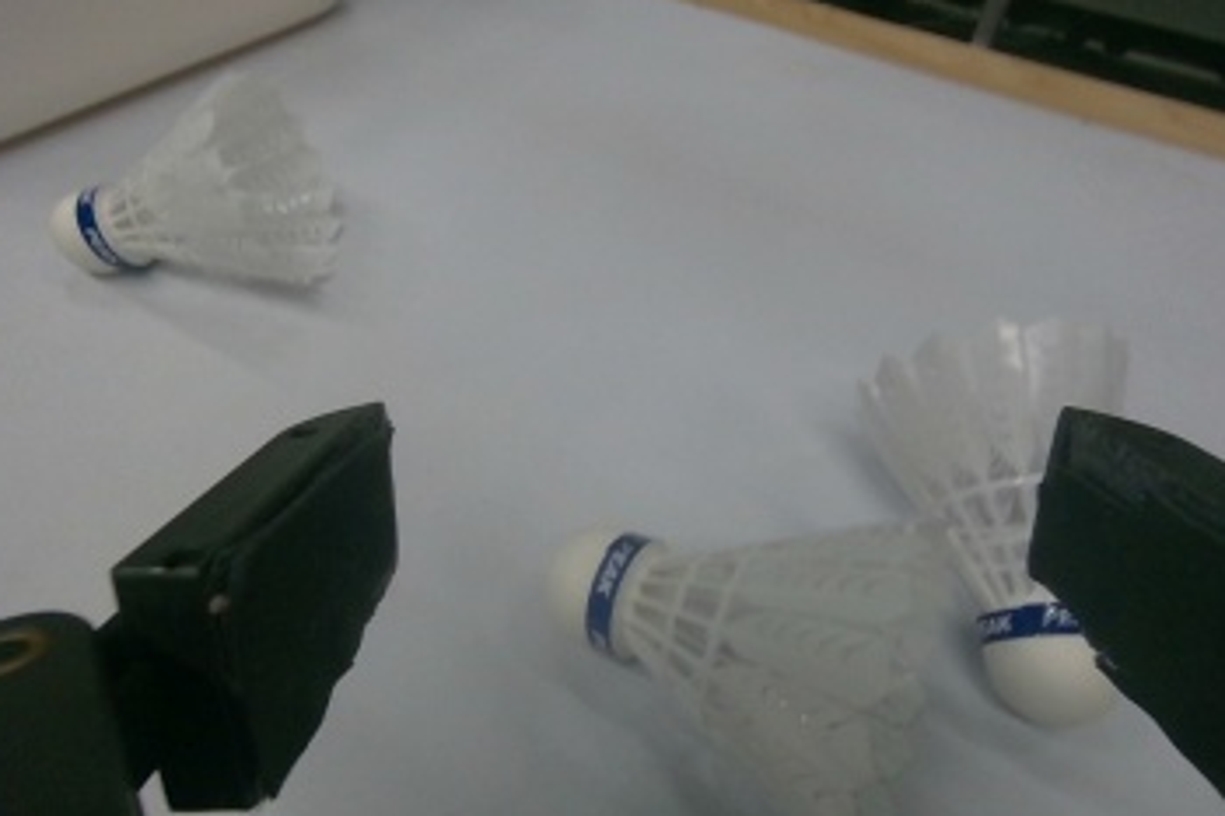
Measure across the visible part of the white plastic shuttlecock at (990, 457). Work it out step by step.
Physical span ≈ 7.4 cm
Edge pixels: (984, 668), (995, 325)
Span in the image = sqrt((995 - 984)^2 + (668 - 325)^2) = 343 px
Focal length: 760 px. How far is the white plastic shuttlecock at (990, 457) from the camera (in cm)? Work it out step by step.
Distance from the camera = focal length * physical span / span in the image = 760 * 7.4 / 343 = 16.4 cm
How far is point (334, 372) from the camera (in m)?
0.224
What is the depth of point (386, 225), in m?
0.271
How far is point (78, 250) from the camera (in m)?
0.232
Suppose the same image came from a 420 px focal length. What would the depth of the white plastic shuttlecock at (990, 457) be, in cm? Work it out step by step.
Distance from the camera = focal length * physical span / span in the image = 420 * 7.4 / 343 = 9.1 cm
